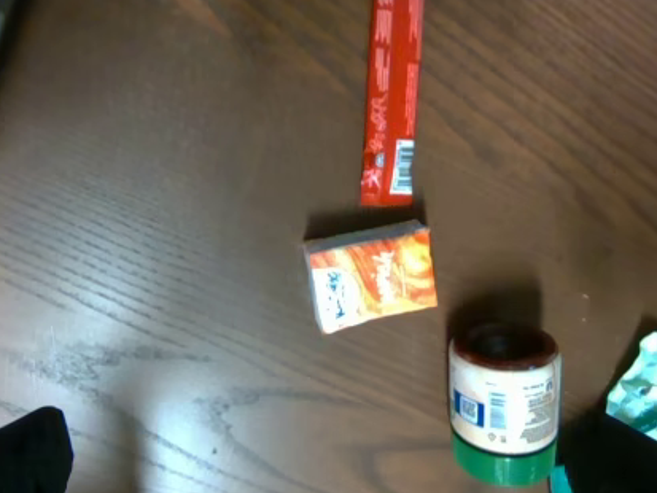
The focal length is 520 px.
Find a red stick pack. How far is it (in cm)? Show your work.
Position in the image: (396, 27)
Endpoints: (368, 86), (418, 89)
Apparent size = √((418 - 368)² + (89 - 86)²) = 50 px
Physical size ≈ 2.9 cm
Distance = focal length × physical size / apparent size = 520 × 2.9 / 50 = 30.2 cm
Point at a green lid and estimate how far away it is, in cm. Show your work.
Position in the image: (498, 469)
Endpoints: (455, 458), (554, 464)
Apparent size = √((554 - 455)² + (464 - 458)²) = 99 px
Physical size ≈ 6.0 cm
Distance = focal length × physical size / apparent size = 520 × 6.0 / 99 = 31.5 cm
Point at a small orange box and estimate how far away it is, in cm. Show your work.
Position in the image: (371, 264)
Endpoints: (312, 289), (432, 264)
Apparent size = √((432 - 312)² + (289 - 264)²) = 123 px
Physical size ≈ 7.2 cm
Distance = focal length × physical size / apparent size = 520 × 7.2 / 123 = 30.4 cm
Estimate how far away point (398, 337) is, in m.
0.35
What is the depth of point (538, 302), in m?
0.36
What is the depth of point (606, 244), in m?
0.36
